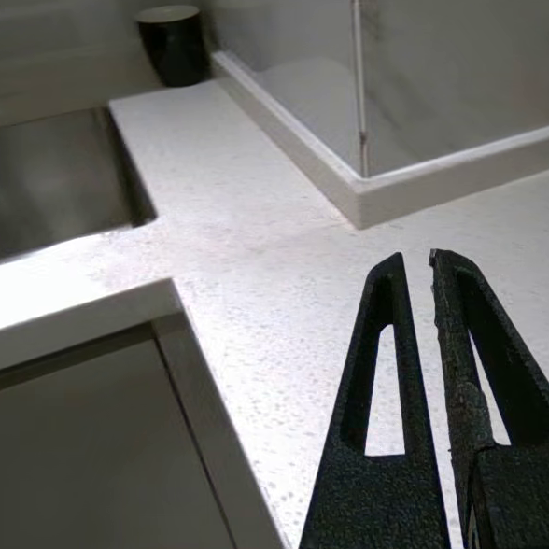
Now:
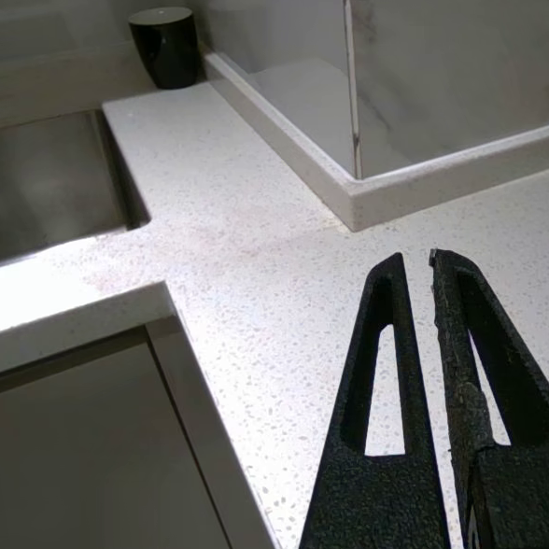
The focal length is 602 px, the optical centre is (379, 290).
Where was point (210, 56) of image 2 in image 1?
[216, 54]
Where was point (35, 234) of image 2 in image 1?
[40, 231]
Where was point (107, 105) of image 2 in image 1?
[114, 102]
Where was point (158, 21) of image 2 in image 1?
[165, 18]
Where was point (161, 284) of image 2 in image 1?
[169, 280]
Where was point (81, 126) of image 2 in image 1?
[87, 124]
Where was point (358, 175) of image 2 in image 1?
[364, 174]
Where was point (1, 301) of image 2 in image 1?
[9, 296]
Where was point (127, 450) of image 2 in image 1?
[132, 446]
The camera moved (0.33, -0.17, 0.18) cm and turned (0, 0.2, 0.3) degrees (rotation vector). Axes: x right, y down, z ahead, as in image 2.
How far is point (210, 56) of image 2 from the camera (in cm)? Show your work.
Same point in image 1: (216, 54)
Lens distortion: small
With the camera's turn undone = (216, 54) rotated by (0, -0.2, -0.3) degrees = (213, 55)
Parallax in x = 213 - 210 = 3 px, too small to triangulate
Depth: about 85.5 cm
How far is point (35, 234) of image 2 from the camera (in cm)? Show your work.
Same point in image 1: (40, 231)
Lens distortion: small
With the camera's turn undone = (40, 231) rotated by (0, -0.2, -0.3) degrees = (37, 233)
Parallax in x = 37 - 35 = 2 px, too small to triangulate
Depth: about 91.0 cm
